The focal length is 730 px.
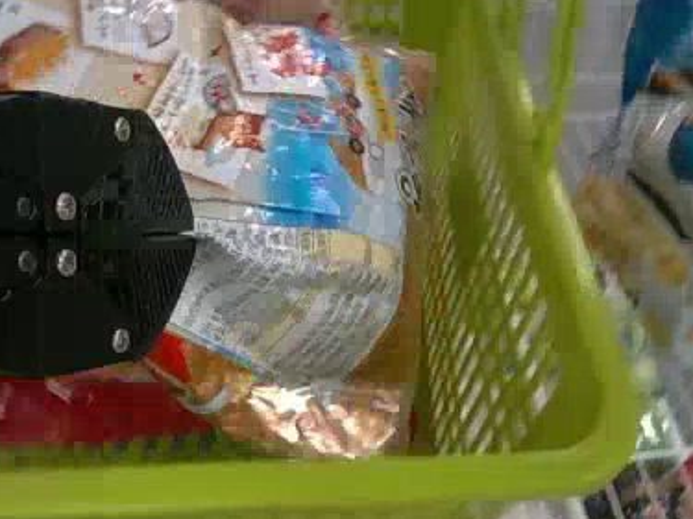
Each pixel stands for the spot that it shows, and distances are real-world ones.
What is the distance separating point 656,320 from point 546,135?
0.235 meters

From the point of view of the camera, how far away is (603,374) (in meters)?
0.212

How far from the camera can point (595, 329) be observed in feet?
0.730

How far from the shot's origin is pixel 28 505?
7.58 inches

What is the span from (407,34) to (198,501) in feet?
1.175

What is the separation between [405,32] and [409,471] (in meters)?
0.346

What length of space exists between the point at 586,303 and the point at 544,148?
0.239ft

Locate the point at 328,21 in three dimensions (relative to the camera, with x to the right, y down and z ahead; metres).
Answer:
(-0.009, -0.116, 0.352)

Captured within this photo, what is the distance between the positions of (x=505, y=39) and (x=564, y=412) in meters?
0.190

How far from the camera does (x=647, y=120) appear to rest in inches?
17.85

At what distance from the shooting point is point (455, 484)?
0.635ft

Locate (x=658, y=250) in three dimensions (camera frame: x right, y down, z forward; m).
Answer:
(0.198, -0.006, 0.442)

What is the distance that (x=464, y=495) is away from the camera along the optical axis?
0.634ft

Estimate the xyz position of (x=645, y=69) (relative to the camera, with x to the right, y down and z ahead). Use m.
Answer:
(0.204, -0.131, 0.472)

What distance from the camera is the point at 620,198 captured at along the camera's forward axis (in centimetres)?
47.7

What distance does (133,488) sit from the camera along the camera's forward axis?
0.195m

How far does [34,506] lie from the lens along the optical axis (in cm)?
19.2
